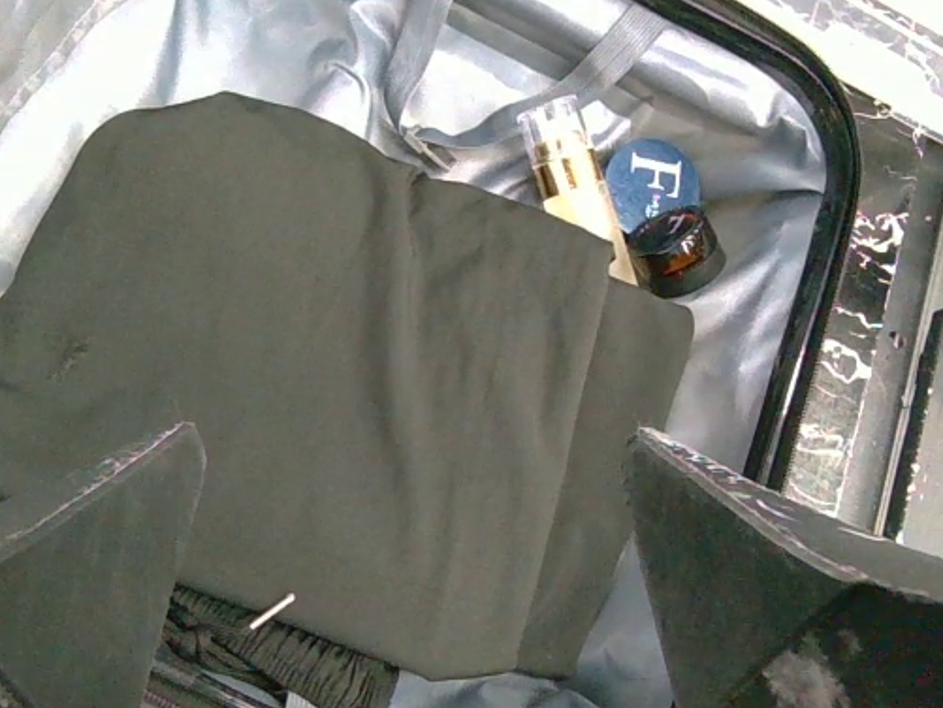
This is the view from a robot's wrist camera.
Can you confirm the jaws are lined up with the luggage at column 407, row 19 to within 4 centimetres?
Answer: no
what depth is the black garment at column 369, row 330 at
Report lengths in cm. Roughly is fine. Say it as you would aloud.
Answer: thirty-six centimetres
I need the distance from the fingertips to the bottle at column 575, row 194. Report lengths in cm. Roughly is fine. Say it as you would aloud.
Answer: twenty-nine centimetres
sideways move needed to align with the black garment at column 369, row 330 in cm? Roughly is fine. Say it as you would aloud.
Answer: left two centimetres
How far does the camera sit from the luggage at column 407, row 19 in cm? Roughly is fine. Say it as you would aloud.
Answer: forty-two centimetres
